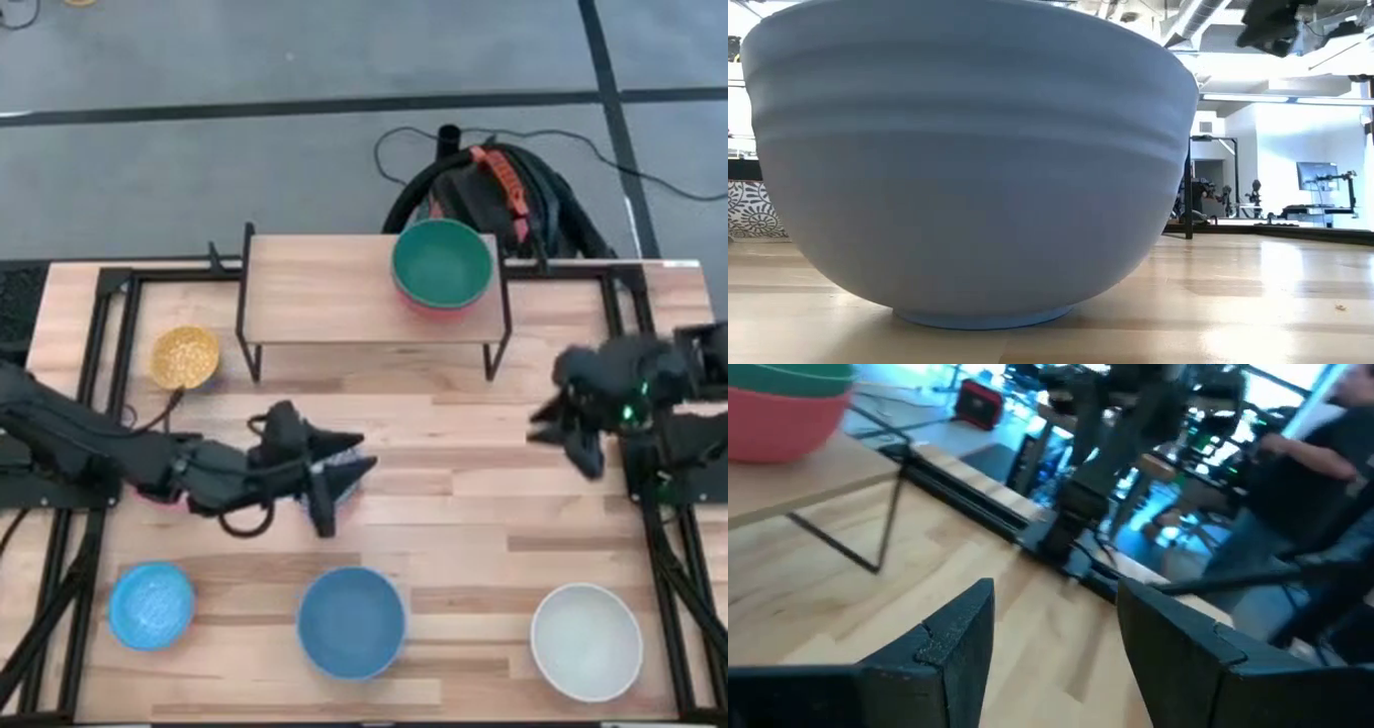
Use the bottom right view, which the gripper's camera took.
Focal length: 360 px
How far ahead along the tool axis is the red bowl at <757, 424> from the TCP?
About 6.2in.

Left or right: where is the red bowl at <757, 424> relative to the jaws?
I'd say left.

